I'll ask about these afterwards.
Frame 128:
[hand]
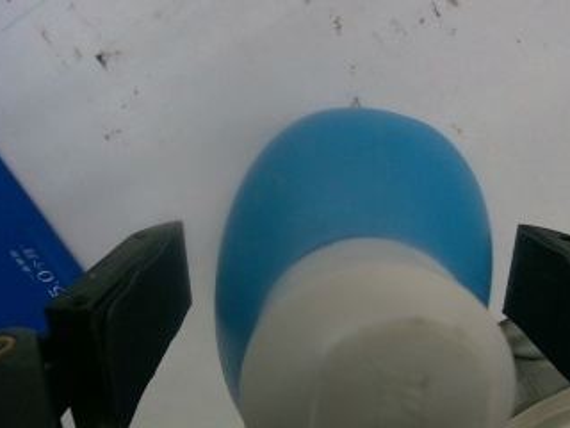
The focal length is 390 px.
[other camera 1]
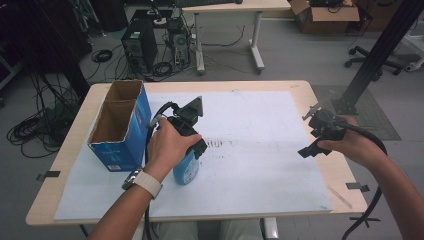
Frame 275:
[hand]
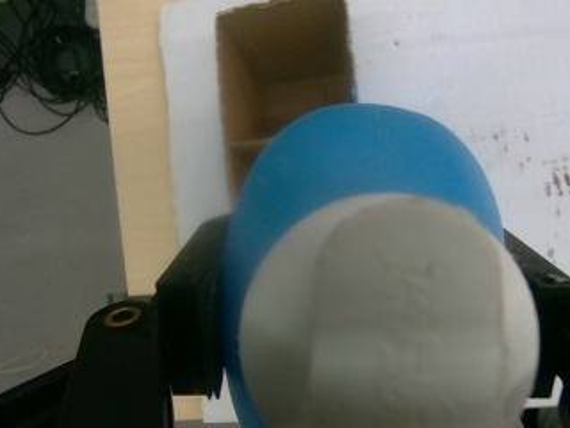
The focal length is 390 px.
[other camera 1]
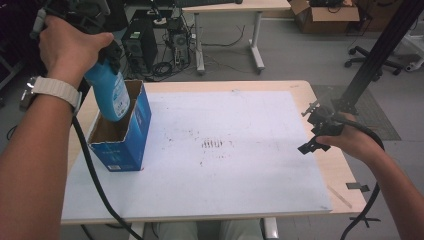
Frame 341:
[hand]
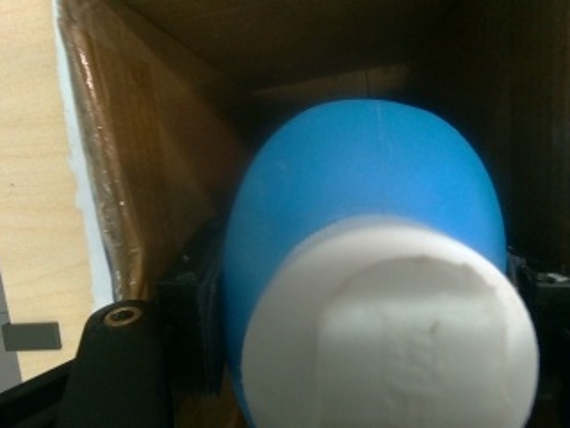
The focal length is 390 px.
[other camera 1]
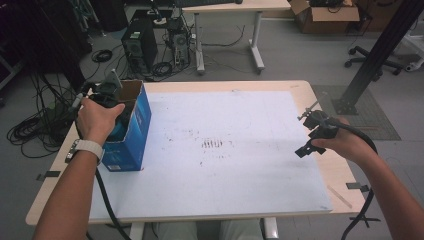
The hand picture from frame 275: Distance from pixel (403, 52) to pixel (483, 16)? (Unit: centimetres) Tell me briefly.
Somewhere around 9.3 cm.
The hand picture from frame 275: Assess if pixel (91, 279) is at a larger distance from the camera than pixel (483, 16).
yes
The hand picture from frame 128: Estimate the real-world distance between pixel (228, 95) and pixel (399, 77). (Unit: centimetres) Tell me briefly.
Around 9.5 cm, point to point.
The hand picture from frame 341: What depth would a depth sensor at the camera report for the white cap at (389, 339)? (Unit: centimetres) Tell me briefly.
I'd estimate 5.4 cm.
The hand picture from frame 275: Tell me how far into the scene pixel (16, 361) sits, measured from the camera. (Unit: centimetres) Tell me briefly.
Somewhere near 126.2 cm.
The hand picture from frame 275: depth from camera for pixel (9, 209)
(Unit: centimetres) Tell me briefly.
It's roughly 126.8 cm from the lens.
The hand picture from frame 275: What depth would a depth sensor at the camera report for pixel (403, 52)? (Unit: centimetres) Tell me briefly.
Approximately 42.0 cm.
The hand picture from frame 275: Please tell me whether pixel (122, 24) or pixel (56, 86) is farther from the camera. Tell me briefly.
I think pixel (56, 86).
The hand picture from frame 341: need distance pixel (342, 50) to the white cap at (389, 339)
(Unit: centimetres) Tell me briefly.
My estimate is 14.9 cm.
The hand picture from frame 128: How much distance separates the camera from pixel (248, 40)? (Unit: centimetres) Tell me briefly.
Its depth is about 21.2 cm.
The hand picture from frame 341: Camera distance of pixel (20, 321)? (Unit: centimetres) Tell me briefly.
It's about 29.9 cm away.
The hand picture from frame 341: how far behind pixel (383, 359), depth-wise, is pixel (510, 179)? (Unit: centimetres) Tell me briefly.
Pixel (510, 179) sits 2.7 cm further back.
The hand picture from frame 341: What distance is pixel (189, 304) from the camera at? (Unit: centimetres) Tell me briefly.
Looks like 7.3 cm.
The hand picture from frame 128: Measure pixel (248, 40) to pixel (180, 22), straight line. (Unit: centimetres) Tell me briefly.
I get 3.8 cm.
